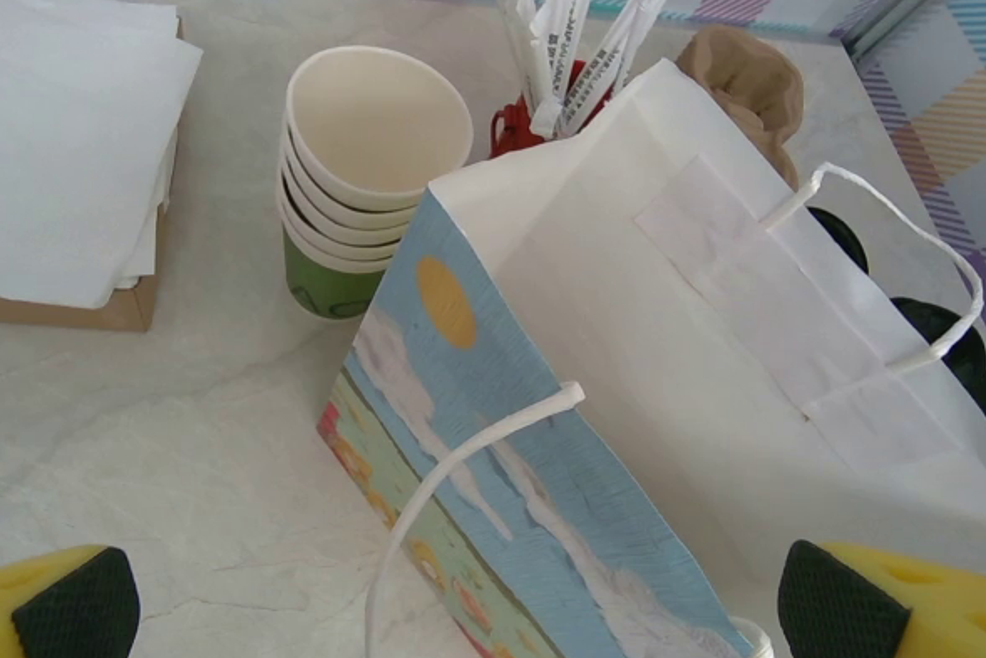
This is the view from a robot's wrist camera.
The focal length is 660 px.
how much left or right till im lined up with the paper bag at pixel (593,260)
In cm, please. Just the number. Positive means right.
6.3

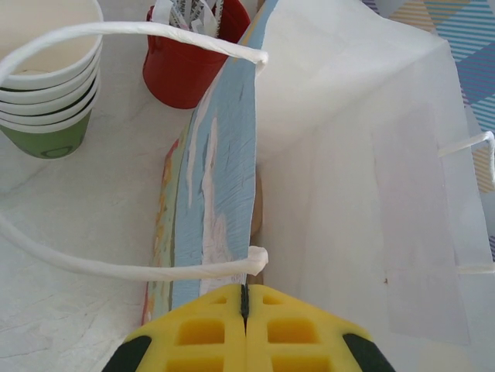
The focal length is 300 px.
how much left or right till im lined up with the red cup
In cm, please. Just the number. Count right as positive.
-6.8

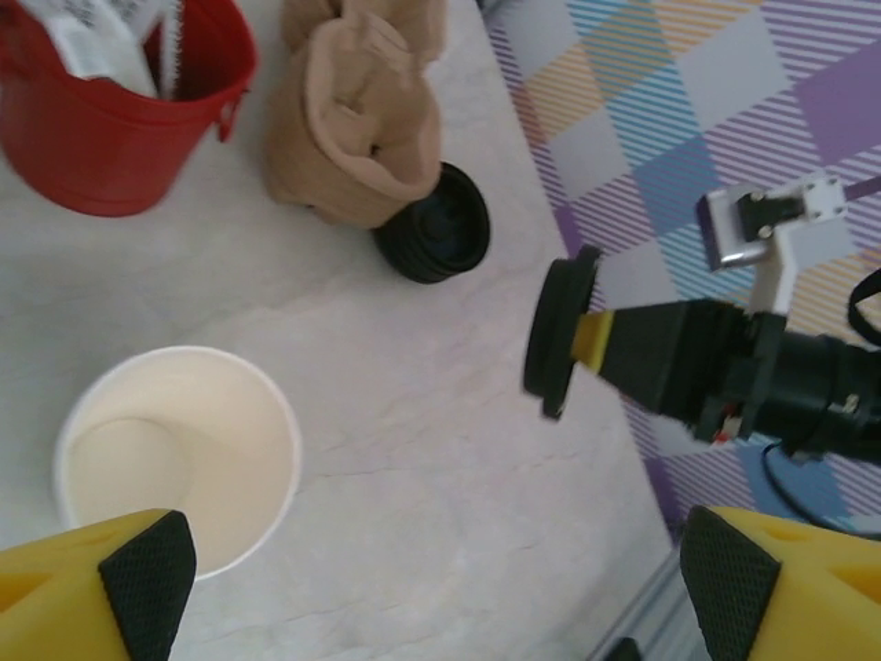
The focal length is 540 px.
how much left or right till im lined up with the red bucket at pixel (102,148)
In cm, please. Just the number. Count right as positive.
-15.6

